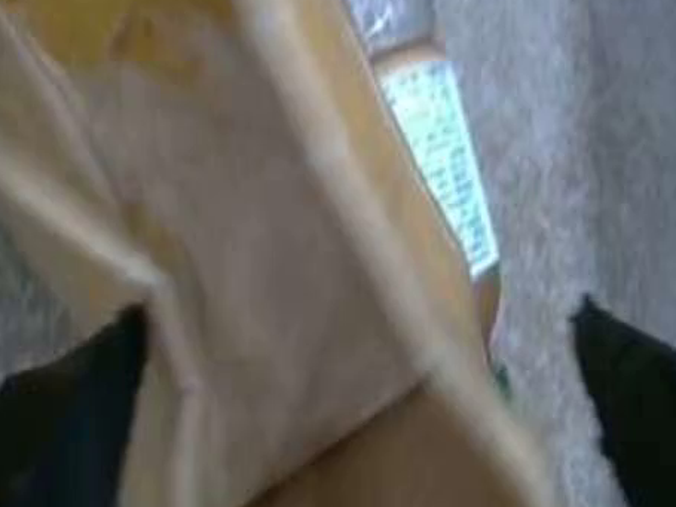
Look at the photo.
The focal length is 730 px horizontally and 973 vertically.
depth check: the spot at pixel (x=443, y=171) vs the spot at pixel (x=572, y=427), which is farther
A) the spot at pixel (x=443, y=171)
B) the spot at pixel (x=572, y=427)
B
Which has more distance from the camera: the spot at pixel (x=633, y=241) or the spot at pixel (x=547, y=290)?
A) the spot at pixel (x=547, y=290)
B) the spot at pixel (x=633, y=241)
B
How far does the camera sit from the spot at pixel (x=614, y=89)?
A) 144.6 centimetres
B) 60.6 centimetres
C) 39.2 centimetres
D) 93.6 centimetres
C
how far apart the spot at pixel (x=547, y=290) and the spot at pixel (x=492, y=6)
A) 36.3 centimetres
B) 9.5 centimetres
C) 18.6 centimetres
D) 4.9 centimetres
B
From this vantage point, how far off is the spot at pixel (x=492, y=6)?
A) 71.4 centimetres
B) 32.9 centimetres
B
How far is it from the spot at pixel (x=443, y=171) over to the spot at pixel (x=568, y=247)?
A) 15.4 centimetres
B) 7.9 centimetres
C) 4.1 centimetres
A
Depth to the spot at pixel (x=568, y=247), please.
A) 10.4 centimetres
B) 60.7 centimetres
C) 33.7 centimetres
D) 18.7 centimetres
C
